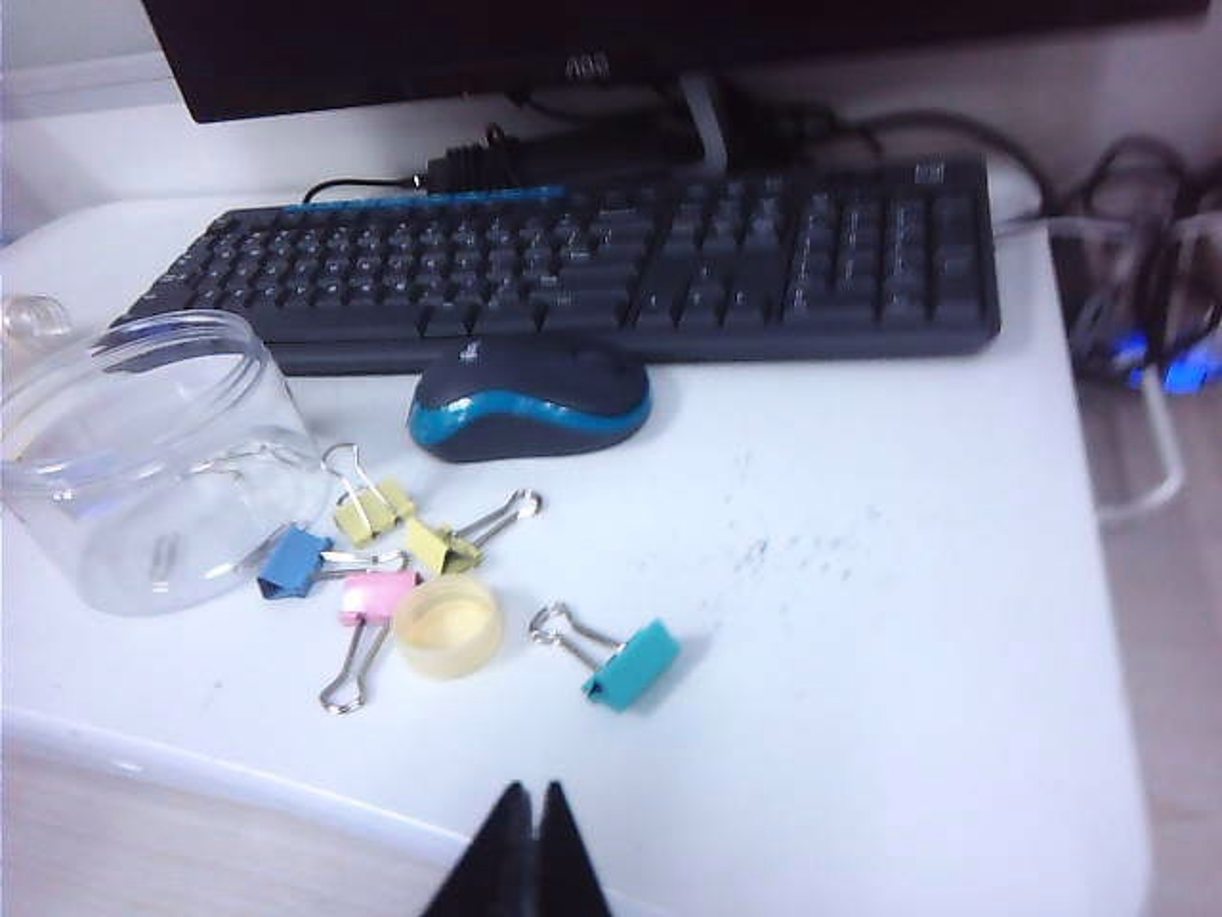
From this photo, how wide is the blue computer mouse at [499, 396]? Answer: 1.9 inches
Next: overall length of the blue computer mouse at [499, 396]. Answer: 3.6 inches
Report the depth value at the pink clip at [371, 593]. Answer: 11.2 inches
